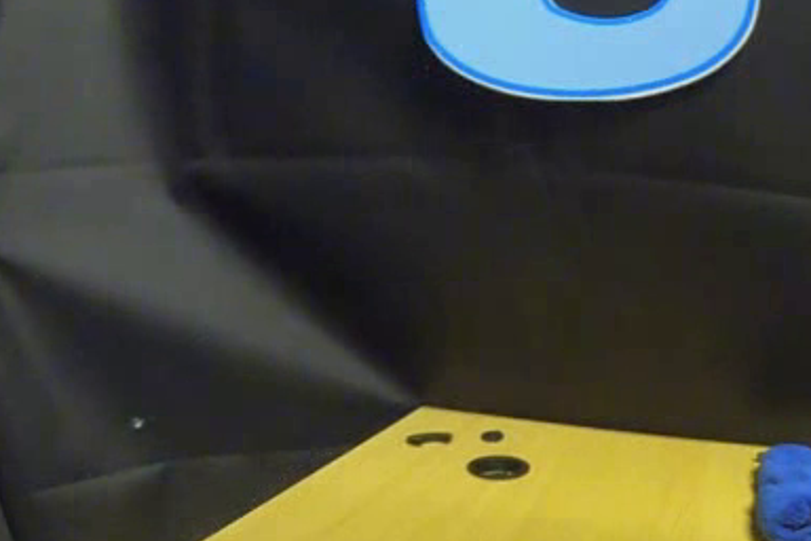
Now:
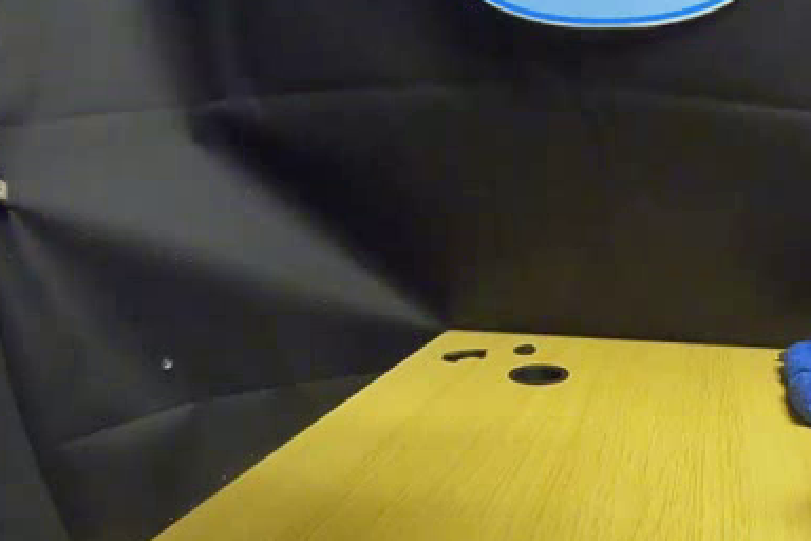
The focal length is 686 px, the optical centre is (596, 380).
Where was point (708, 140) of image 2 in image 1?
[686, 224]
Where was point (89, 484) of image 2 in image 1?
[56, 535]
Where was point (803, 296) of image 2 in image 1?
[784, 395]
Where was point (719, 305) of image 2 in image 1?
[696, 399]
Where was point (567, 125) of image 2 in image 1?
[537, 204]
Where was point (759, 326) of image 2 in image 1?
[739, 422]
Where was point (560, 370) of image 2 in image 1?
[522, 464]
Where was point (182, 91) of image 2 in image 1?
[162, 149]
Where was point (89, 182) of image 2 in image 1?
[67, 238]
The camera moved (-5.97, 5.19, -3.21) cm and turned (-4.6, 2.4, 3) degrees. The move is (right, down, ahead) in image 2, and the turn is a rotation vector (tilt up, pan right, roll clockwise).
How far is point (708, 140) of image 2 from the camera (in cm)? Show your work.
Match in image 1: (686, 224)
Lens distortion: too large to triangulate
Estimated depth: about 60.3 cm
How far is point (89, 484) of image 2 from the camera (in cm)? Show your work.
Match in image 1: (56, 535)
Lens distortion: too large to triangulate
Estimated depth: about 57.8 cm
